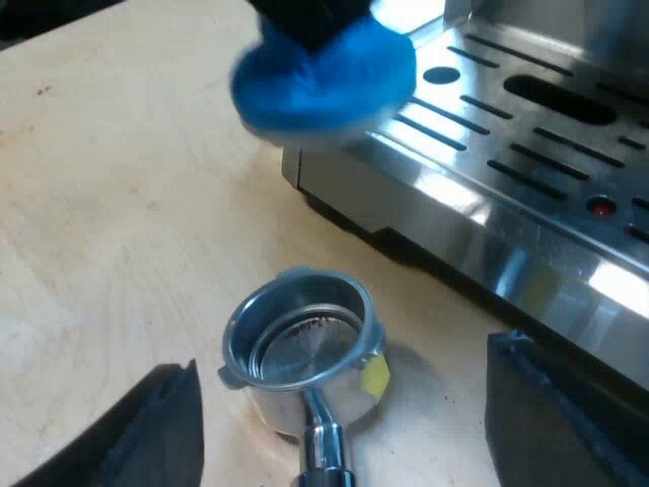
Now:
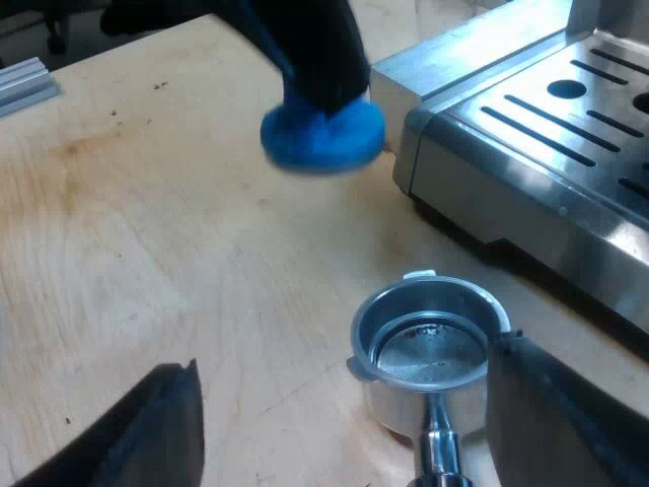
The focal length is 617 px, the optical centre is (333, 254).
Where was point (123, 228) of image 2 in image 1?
[2, 243]
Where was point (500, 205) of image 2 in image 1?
[381, 194]
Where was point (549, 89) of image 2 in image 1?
[425, 76]
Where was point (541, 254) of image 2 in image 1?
[422, 240]
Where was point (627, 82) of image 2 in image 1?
[498, 65]
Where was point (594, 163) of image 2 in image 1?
[465, 147]
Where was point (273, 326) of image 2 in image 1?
[163, 334]
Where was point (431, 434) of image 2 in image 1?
[315, 429]
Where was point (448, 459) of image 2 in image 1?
[331, 452]
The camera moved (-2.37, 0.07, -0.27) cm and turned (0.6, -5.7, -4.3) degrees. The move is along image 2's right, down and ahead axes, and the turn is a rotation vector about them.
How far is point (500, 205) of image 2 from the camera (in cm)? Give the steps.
Match in image 1: (381, 194)
Lens distortion: small
Without the rotation = (381, 194) rotated by (-0.6, 5.7, 4.3) degrees = (448, 206)
Disparity in x = 448 − 500 = -52 px
Pixels from centre = 448 − 333 = 115 px
Depth = (focal length × move right − pixels from centre × move ahead) / disparity = (617 × (-2.37) − 115 × (-0.27)) / (-52) = (-1462.29 − (-31.05)) / (-52) = -1431.24 / (-52) = 27.5 cm
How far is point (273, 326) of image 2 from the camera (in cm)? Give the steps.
Match in image 1: (163, 334)
Lens distortion: small
Without the rotation = (163, 334) rotated by (-0.6, 5.7, 4.3) degrees = (222, 328)
Disparity in x = 222 − 273 = -51 px
Pixels from centre = 222 − 333 = -111 px
Depth = (focal length × move right − pixels from centre × move ahead) / disparity = (617 × (-2.37) − (-111) × (-0.27)) / (-51) = (-1462.29 − 29.97) / (-51) = -1492.26 / (-51) = 29.3 cm
